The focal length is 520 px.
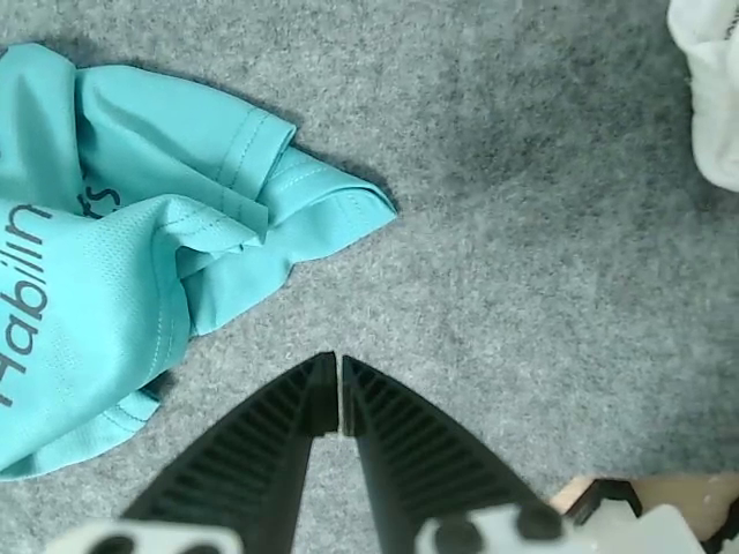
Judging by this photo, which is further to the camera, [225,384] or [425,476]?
[225,384]

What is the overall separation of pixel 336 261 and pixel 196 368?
0.242ft

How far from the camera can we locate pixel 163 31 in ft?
0.57

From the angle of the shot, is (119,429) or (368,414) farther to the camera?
(119,429)

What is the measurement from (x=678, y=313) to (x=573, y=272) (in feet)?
0.14

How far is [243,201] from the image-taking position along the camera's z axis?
180 millimetres

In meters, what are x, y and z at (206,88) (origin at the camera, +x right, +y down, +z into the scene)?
(-0.051, -0.061, 0.174)

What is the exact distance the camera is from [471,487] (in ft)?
0.29

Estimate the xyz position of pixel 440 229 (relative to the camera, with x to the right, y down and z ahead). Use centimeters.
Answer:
(2.9, -1.6, 18.8)

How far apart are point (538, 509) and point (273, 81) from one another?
0.487ft

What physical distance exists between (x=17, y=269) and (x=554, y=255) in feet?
0.58

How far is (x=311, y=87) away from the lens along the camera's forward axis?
0.17 meters

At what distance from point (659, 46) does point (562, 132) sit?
0.04 meters

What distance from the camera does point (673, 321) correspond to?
0.20 m

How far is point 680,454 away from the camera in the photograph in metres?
0.21

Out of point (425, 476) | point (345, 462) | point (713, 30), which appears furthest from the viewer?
point (345, 462)

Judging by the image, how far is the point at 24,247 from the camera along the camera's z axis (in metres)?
0.16

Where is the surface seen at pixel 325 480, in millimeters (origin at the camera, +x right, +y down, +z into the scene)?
(-15, 89, 228)

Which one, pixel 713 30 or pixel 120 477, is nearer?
pixel 713 30

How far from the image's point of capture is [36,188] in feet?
0.56

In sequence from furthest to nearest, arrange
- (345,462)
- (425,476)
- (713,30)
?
(345,462), (713,30), (425,476)

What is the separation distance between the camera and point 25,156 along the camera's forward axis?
17.1 cm

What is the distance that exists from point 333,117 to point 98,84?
79mm
